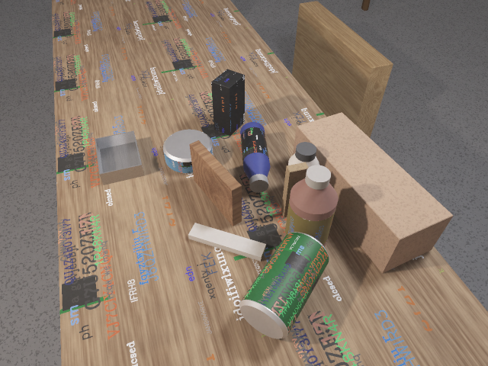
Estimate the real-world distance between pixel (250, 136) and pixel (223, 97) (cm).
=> 9 cm
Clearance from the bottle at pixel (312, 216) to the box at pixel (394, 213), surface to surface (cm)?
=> 3 cm
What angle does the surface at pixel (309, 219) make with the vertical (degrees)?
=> 0 deg
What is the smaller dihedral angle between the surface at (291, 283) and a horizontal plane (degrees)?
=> 21 deg
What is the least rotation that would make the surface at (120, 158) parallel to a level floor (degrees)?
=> 0 deg
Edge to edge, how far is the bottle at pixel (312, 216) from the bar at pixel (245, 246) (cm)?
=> 3 cm
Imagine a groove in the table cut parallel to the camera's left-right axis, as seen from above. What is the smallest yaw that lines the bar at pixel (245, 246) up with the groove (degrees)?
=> 20 deg
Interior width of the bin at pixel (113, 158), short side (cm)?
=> 6 cm
